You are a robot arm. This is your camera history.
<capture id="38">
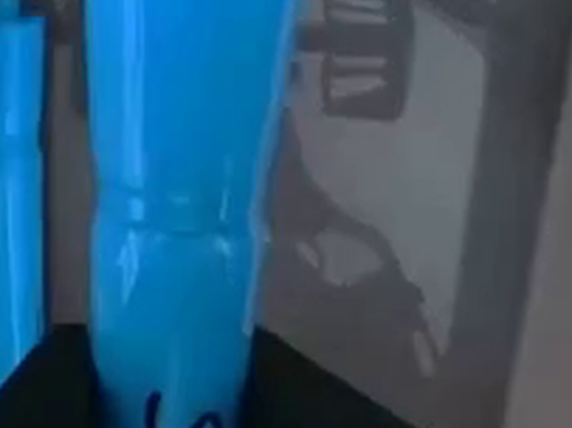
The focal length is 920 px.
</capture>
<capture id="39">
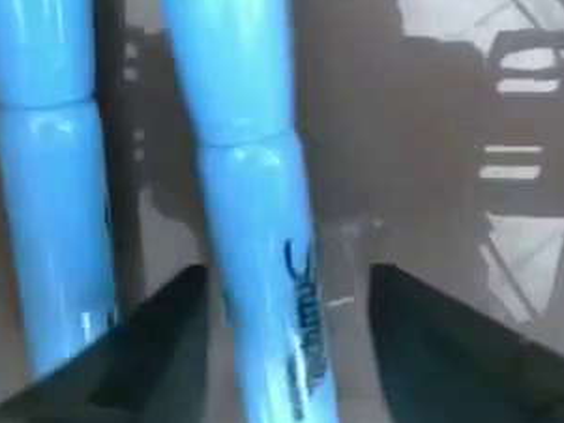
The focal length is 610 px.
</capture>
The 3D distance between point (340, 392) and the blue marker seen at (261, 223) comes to 5.8 centimeters.
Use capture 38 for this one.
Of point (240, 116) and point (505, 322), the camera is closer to point (240, 116).
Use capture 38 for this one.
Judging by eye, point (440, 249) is 20.7 centimeters from the camera.
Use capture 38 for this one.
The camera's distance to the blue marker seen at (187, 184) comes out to 8.0 centimeters.
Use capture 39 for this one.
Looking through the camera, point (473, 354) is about 7.3 centimeters away.
